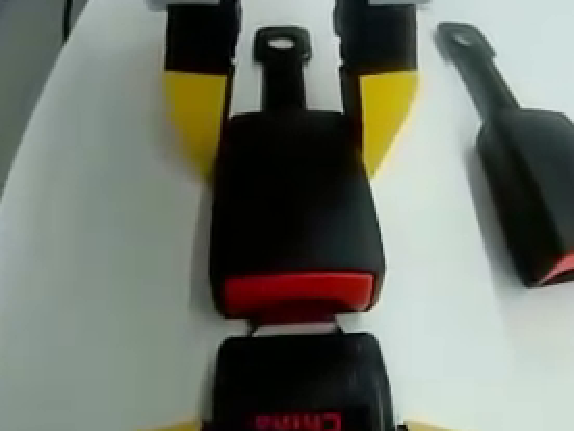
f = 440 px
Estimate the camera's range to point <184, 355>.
14.0 centimetres
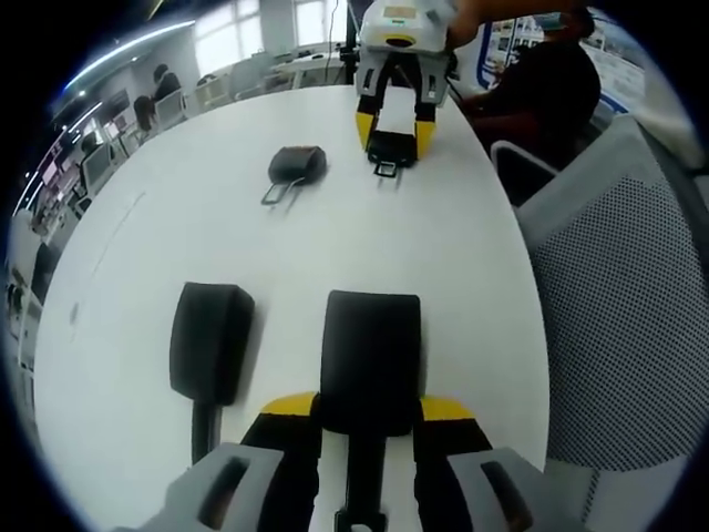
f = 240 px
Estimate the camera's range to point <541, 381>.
12.5 centimetres
